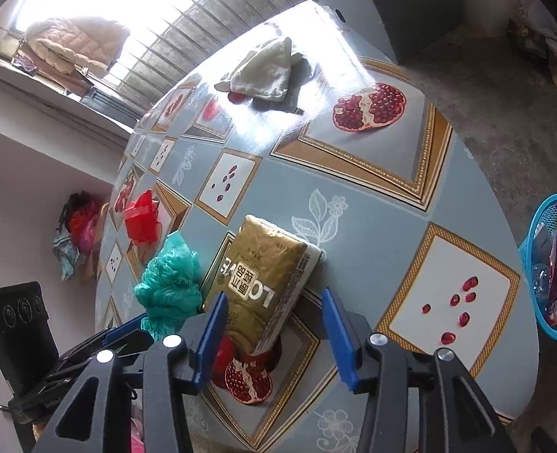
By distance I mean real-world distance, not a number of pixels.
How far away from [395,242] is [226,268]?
104mm

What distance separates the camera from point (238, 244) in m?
0.15

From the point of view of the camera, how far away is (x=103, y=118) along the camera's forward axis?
94.4 centimetres

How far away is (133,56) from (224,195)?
2.41 meters

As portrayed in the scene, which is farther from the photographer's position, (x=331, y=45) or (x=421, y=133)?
(x=331, y=45)

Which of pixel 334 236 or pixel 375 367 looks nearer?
pixel 375 367

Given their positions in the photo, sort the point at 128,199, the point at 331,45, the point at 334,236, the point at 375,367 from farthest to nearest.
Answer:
the point at 128,199, the point at 331,45, the point at 334,236, the point at 375,367

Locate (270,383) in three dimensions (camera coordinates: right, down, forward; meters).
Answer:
(-0.005, 0.105, 0.135)

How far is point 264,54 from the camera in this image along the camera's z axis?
215 mm

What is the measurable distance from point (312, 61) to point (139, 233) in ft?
0.96

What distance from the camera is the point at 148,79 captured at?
5.851 ft

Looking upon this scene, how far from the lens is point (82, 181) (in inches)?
38.20

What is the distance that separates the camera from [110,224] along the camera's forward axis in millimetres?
416

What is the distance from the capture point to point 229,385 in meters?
0.15

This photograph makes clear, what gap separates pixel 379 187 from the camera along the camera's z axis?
0.452 ft

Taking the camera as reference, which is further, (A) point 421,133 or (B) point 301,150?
(B) point 301,150

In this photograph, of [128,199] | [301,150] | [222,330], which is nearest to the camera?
[222,330]

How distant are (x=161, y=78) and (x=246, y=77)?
7.703 feet

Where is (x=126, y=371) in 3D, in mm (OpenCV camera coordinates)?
(-53, 50, 59)

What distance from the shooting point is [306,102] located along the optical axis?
19.8 cm

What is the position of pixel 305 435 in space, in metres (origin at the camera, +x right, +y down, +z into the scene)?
(0.019, 0.132, 0.107)

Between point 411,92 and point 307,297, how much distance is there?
0.17 metres

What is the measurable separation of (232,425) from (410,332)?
150 mm
